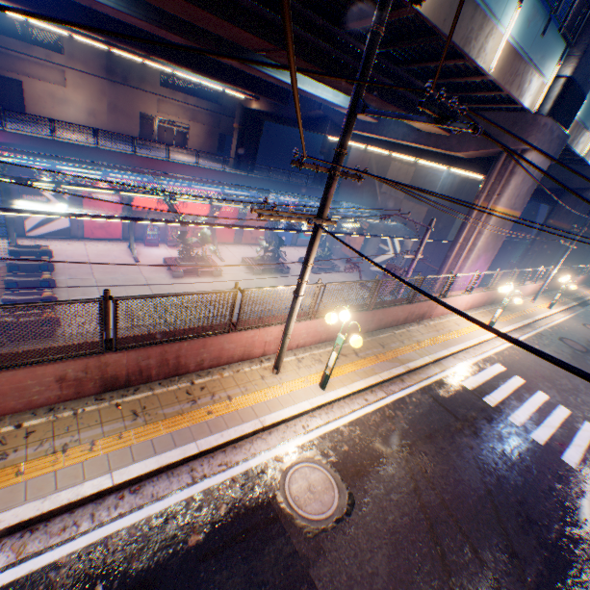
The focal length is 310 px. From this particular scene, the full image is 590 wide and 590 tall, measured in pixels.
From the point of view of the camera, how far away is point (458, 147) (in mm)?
16747

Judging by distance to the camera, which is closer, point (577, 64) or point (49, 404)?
point (49, 404)

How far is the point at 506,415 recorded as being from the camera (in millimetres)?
9343

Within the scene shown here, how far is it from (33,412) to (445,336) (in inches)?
511

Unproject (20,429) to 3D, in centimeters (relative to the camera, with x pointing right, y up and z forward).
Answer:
(-464, -228, 526)

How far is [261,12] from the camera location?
9.12 m

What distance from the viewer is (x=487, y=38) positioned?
34.2 ft

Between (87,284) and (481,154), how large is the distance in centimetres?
2462

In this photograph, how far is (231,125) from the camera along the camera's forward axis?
46.7 meters

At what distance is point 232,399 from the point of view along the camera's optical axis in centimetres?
695

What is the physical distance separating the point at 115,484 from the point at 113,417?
4.39 ft

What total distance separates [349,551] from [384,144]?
76.7 feet

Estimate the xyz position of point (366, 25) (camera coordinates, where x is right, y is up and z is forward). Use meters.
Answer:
(2.31, 8.71, 9.99)

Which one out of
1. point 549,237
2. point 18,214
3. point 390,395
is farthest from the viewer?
point 549,237

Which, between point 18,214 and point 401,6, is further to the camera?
point 18,214

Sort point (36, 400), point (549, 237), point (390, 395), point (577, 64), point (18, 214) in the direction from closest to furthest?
point (36, 400) < point (390, 395) < point (18, 214) < point (577, 64) < point (549, 237)

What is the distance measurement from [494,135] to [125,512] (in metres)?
20.0

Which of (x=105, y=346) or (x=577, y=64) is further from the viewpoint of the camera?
(x=577, y=64)

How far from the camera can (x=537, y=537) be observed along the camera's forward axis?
608 centimetres

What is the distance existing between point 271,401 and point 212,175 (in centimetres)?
2593

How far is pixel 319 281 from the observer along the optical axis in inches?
333

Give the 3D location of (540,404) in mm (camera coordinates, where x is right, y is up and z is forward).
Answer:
(8369, -3741, 10339)

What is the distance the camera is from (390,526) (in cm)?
555
